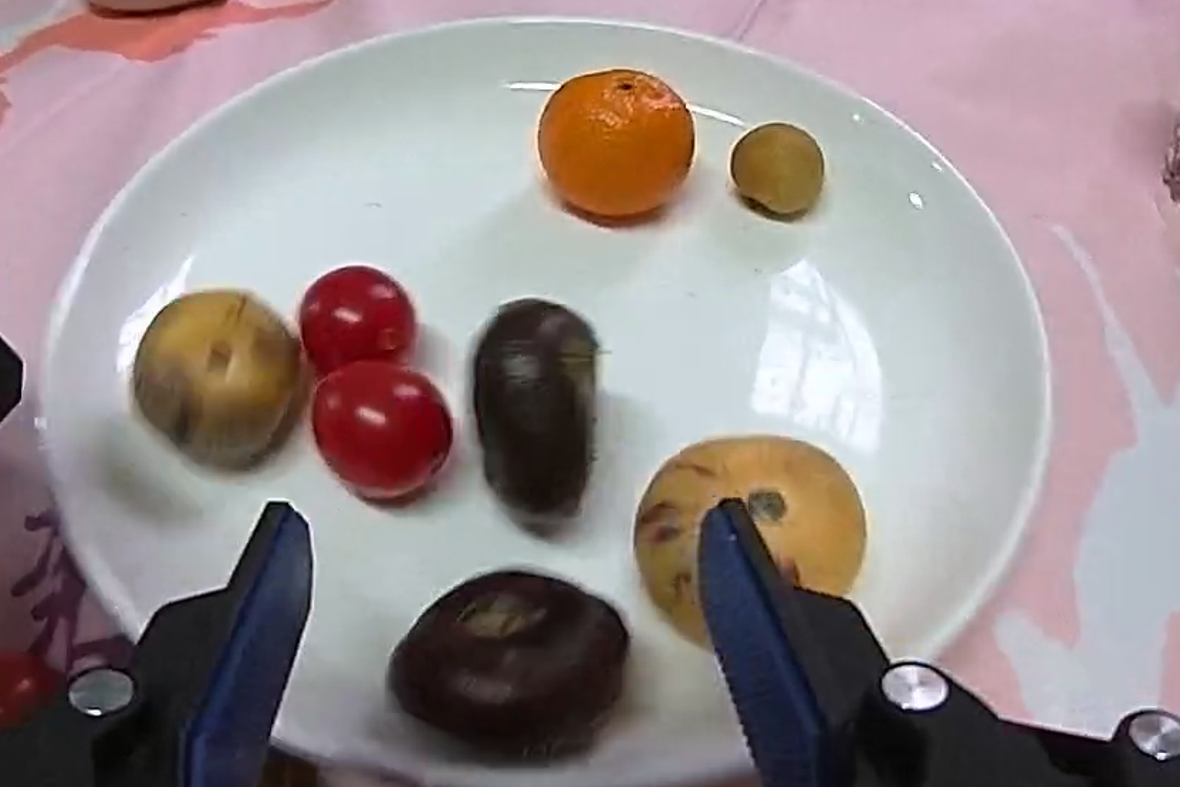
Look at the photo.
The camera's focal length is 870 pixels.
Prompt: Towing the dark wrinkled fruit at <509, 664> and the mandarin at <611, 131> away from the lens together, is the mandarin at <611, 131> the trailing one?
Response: no

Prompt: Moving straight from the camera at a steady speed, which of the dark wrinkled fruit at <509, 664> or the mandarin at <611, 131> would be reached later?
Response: the mandarin

